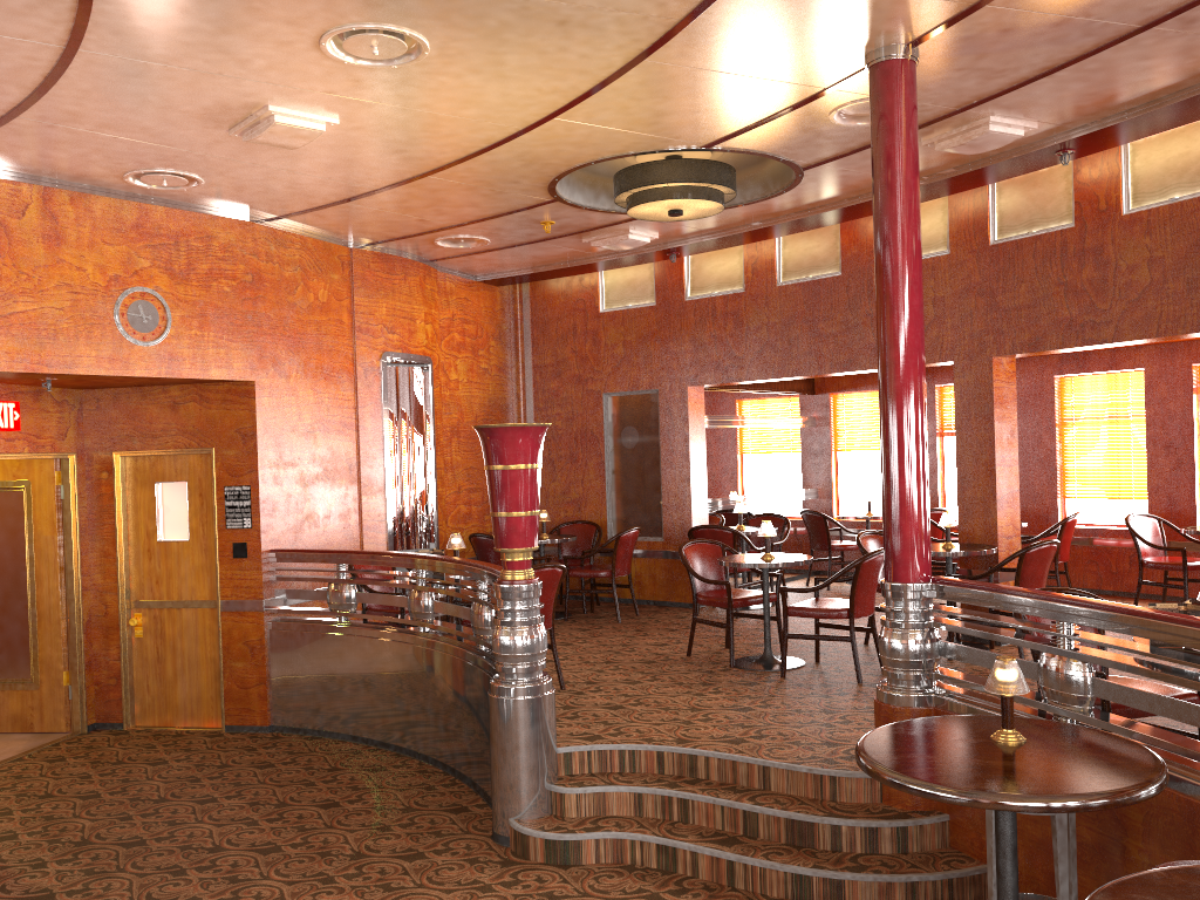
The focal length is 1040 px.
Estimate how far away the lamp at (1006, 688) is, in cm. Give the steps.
Edges: (1010, 656), (1002, 746)
Actual size ≈ 27.4 cm
Size in pixels = √((1010 - 1002)² + (746 - 656)²) = 90 px
Distance from the camera = focal length · actual size / size in pixels = 1040 · 27.4 / 90 = 316.6 cm
